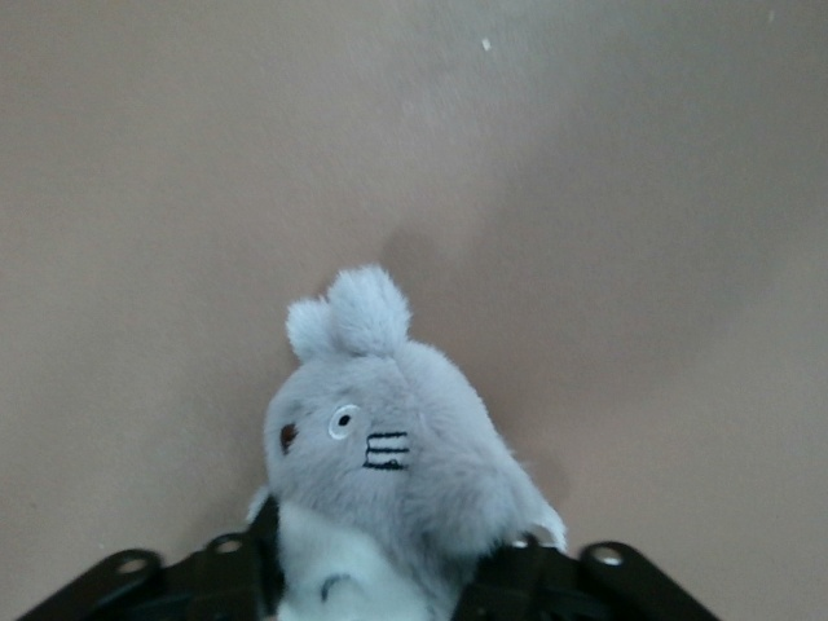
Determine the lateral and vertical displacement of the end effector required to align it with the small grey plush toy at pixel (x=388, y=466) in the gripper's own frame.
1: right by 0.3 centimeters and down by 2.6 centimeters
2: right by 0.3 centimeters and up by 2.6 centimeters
2
